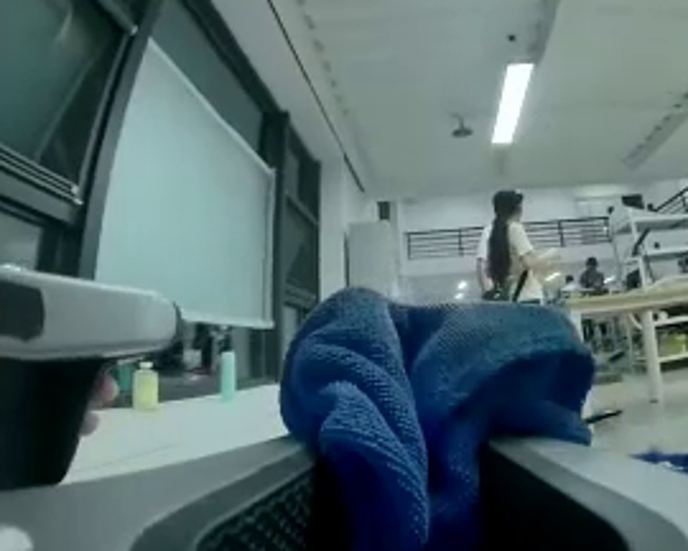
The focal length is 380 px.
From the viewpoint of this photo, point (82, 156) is 4.0 ft away.
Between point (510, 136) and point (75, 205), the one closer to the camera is point (75, 205).
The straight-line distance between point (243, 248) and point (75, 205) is 4.4 ft.
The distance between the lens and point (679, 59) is 7.3 ft.
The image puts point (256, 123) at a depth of 9.3 ft.
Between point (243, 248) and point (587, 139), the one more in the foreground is point (243, 248).
